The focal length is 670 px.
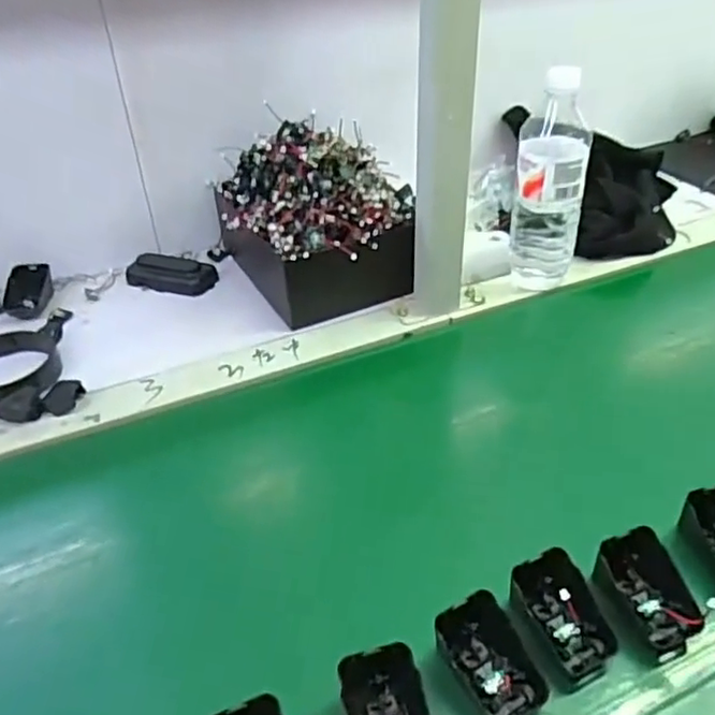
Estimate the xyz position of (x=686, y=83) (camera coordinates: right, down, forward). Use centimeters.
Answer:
(54.8, -45.7, 111.1)

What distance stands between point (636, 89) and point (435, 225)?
73.1 cm

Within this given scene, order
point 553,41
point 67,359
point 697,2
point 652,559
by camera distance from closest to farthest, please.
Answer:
1. point 652,559
2. point 67,359
3. point 697,2
4. point 553,41

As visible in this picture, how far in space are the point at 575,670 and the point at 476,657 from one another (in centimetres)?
6.0

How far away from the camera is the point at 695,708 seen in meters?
0.39

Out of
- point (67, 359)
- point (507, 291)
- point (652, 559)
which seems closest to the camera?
point (652, 559)

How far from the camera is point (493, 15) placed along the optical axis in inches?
45.72

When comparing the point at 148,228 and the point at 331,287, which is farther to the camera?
the point at 148,228

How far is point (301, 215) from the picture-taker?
0.68 m

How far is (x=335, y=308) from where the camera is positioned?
2.270 ft

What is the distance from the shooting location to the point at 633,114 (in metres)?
1.18

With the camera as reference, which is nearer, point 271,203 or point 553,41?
point 271,203

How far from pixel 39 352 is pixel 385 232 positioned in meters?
0.37

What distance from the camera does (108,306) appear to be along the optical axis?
75.5cm

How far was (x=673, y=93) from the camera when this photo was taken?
1131 millimetres

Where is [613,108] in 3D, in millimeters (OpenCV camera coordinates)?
(456, -443, 1188)

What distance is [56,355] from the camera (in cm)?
66.7

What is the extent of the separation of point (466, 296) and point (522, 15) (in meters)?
0.69

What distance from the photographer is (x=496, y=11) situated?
1.15m

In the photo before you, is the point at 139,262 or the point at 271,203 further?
the point at 139,262

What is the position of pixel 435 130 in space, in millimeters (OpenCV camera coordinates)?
(69, -202, 595)

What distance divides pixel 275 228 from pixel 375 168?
14.9cm

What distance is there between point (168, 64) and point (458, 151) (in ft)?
1.21
